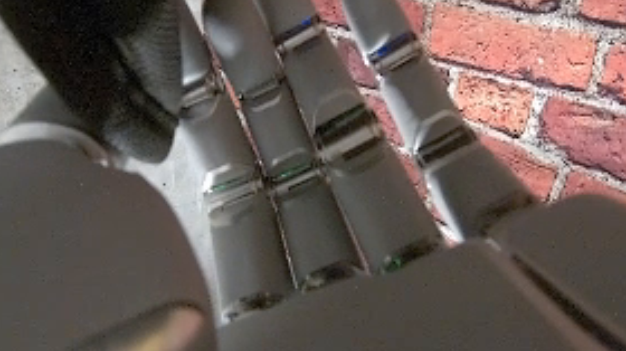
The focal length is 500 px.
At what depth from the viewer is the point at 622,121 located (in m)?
0.514

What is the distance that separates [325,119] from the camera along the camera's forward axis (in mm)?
118

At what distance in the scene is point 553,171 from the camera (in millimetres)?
573

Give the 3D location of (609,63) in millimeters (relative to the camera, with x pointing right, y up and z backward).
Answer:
(281, 100, -506)

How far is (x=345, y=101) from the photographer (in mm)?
118

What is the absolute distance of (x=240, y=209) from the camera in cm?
11.4

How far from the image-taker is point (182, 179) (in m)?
1.103

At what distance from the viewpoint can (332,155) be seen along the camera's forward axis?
0.380 feet

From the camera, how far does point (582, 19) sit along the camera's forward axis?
505 mm

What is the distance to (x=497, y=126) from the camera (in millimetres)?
603
